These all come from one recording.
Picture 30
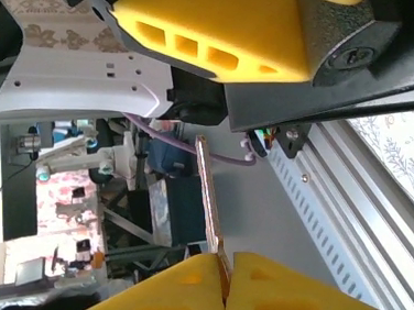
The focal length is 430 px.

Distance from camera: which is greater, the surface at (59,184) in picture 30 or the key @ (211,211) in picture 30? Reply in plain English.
Depth comparison of the surface at (59,184) in picture 30 and the key @ (211,211) in picture 30: the farther is the surface at (59,184) in picture 30.

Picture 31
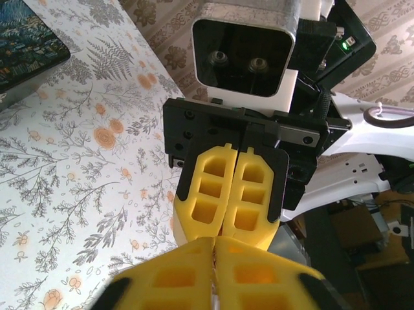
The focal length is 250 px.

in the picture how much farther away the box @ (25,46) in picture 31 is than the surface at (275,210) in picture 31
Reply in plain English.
The box @ (25,46) in picture 31 sits deeper in the scene than the surface at (275,210) in picture 31, by 144 millimeters.

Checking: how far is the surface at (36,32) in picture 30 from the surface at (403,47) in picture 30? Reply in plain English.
The real-world distance between the surface at (36,32) in picture 30 and the surface at (403,47) in picture 30 is approximately 706 millimeters.

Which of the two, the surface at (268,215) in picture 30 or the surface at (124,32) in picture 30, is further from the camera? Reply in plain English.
Of the surface at (268,215) in picture 30 and the surface at (124,32) in picture 30, the more remote from the camera is the surface at (268,215) in picture 30.

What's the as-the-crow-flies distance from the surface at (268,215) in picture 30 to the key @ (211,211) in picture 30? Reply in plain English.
Measured point to point, the surface at (268,215) in picture 30 and the key @ (211,211) in picture 30 are 515 millimeters apart.

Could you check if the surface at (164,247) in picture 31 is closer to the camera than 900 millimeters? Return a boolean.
true

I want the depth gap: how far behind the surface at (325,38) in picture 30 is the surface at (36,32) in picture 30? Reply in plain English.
The extra depth of the surface at (36,32) in picture 30 over the surface at (325,38) in picture 30 is 597 millimeters.

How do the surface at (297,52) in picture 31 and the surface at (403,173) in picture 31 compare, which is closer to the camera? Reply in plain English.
Between the surface at (297,52) in picture 31 and the surface at (403,173) in picture 31, the one closer to the camera is the surface at (297,52) in picture 31.

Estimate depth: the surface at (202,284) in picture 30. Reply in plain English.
The camera is separated from the surface at (202,284) in picture 30 by 79 millimeters.

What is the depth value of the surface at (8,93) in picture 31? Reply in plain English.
Measured from the camera, the surface at (8,93) in picture 31 is 240 millimeters away.

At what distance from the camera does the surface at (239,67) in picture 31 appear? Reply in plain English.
The surface at (239,67) in picture 31 lies at roughly 118 millimeters from the camera.

